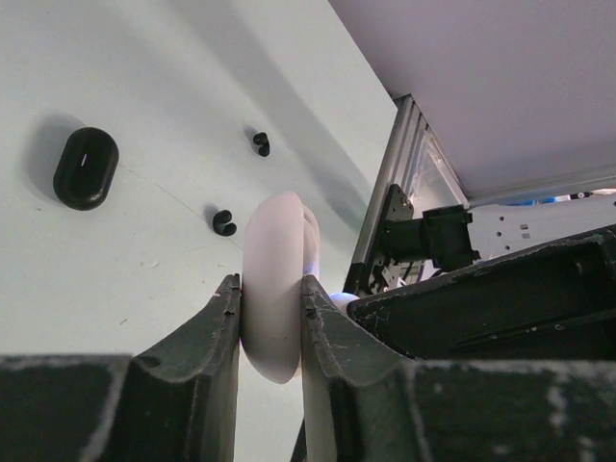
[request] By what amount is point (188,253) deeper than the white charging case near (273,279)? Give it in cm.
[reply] 24.6
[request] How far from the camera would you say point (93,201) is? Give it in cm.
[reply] 30.2
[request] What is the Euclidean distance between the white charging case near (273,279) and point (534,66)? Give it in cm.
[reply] 71.8
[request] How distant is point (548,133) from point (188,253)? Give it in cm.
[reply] 70.0
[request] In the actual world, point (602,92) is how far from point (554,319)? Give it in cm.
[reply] 71.7
